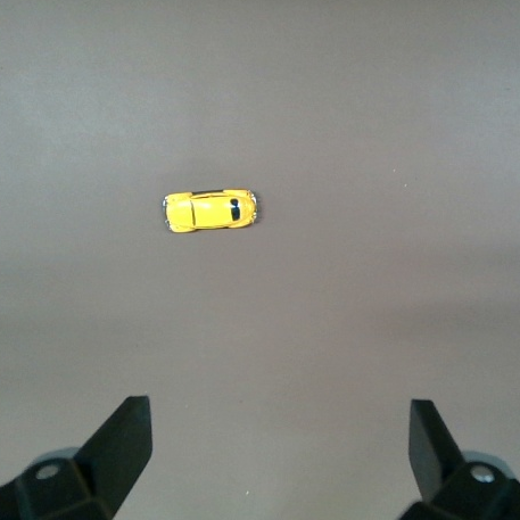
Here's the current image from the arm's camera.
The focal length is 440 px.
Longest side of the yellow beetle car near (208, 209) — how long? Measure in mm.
It's 109 mm long.
